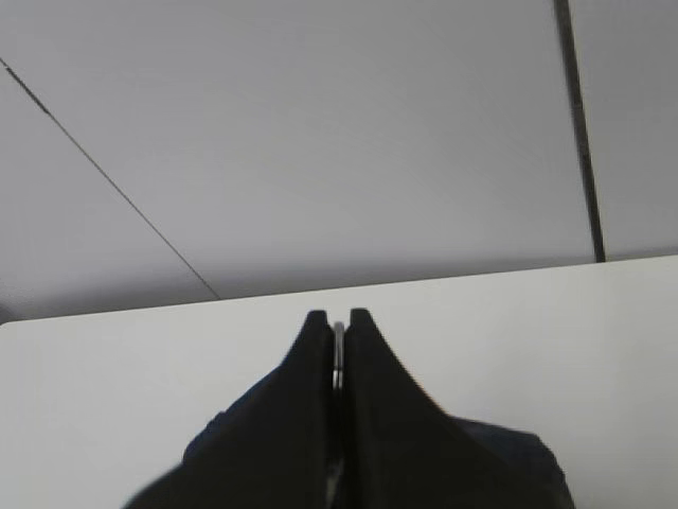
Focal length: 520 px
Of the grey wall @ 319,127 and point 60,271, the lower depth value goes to the grey wall @ 319,127.
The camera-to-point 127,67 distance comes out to 39.1 centimetres.
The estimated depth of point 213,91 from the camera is 38.8 centimetres.
